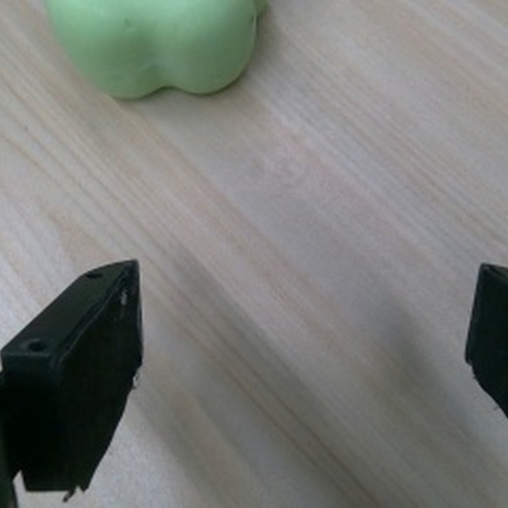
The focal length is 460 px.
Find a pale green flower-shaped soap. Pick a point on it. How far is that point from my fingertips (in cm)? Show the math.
Where the fingertips would meet: at (296, 280), depth ≈ 11.2 cm
Pale green flower-shaped soap: at (142, 45), depth ≈ 11.4 cm
Ahead = object depth − fingertip depth = 11.4 − 11.2 = 0.2 cm
Right of the fingertips ≈ -3.8 cm
Down from the fingertips ≈ -5.8 cm
Total distance = √(ahead² + right² + down²) = √(0.2² + (-3.8)² + (-5.8)²) = 6.9 cm
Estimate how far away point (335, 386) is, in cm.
11.9
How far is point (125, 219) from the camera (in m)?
0.132
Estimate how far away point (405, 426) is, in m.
0.116
